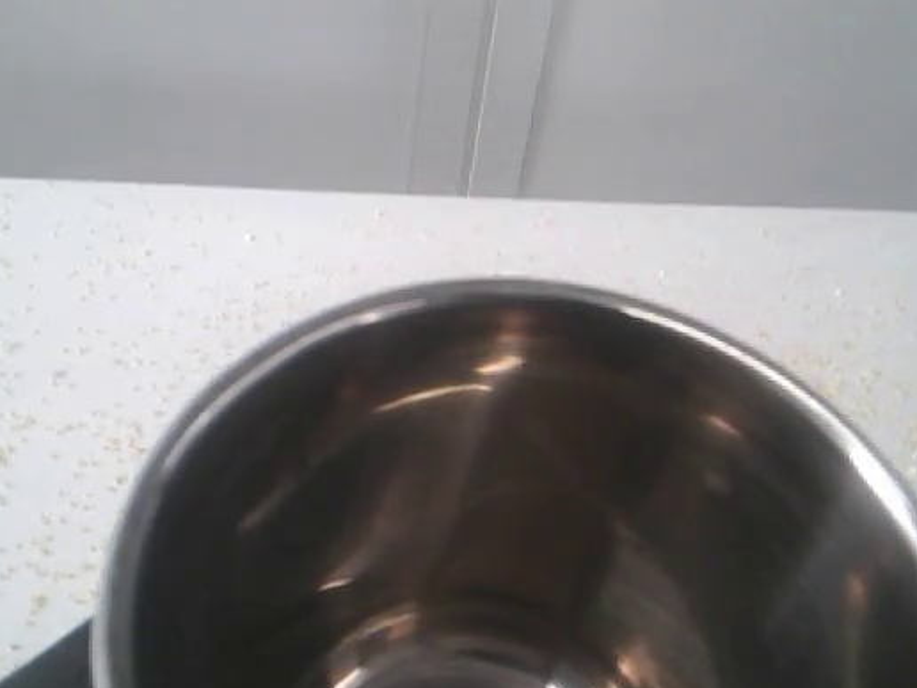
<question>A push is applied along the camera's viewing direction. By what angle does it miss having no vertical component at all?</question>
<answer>33 deg</answer>
